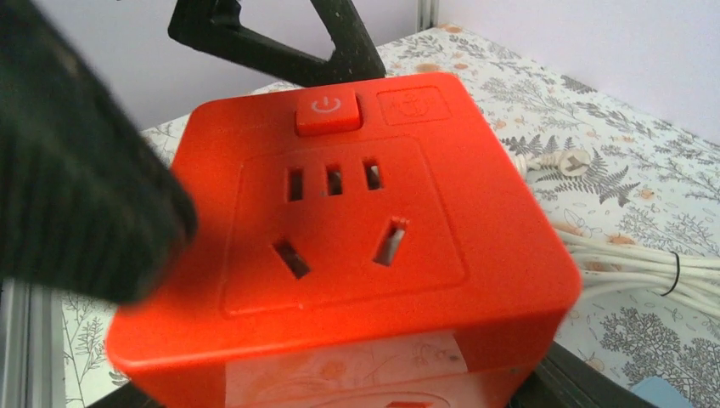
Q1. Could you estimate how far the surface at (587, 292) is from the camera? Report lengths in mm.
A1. Depth: 295 mm.

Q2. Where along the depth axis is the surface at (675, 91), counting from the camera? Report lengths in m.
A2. The surface at (675, 91) sits about 0.445 m away.

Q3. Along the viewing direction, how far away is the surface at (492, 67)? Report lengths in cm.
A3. Approximately 58.7 cm.

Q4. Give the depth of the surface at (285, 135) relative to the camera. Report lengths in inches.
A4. It's roughly 2.5 in from the lens.

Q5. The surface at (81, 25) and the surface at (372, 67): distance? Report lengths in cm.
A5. Just about 54.6 cm.

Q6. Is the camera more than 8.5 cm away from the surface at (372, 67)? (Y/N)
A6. Y

